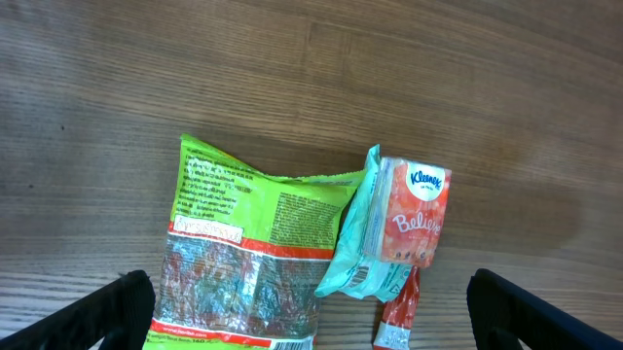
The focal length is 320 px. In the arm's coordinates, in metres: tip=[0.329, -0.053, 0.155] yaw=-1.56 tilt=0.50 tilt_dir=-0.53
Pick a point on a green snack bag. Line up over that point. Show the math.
Green snack bag: pixel (254, 223)
Spot straight below the gripper: (260, 215)
Gap right in the image ≈ -0.004 m
Gap up in the image ≈ -0.006 m
Image right, in the arm's axes = (cos(yaw), sin(yaw)) = (cos(-1.56), sin(-1.56)) = (0.011, -1.000)
Image up, in the arm's axes = (-sin(yaw), cos(yaw)) = (1.000, 0.011)
Move = gap right × image right + gap up × image up = -0.004 × (0.011, -1.000) + (-0.006) × (1.000, 0.011) = (-0.006, 0.004) m
Target = tip + move = (0.329, -0.053) + (-0.006, 0.004) = (0.323, -0.049) m
Distance to move = √((-0.006)² + 0.004²) = 0.007 m
Lined up to begin with (within 0.02 m)? 0.007 < 0.02, so yes
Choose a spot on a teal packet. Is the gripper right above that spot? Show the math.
Teal packet: pixel (360, 276)
Spot straight below the gripper: (260, 215)
Gap right in the image ≈ 0.077 m
Gap up in the image ≈ -0.050 m
Image right, in the arm's axes = (cos(yaw), sin(yaw)) = (cos(-1.56), sin(-1.56)) = (0.011, -1.000)
Image up, in the arm's axes = (-sin(yaw), cos(yaw)) = (1.000, 0.011)
Move = gap right × image right + gap up × image up = 0.077 × (0.011, -1.000) + (-0.050) × (1.000, 0.011) = (-0.049, -0.078) m
Target = tip + move = (0.329, -0.053) + (-0.049, -0.078) = (0.280, -0.131) m
Distance to move = √((-0.049)² + (-0.078)²) = 0.092 m
Lined up (within 0.02 m)? 0.092 ≥ 0.02, so no
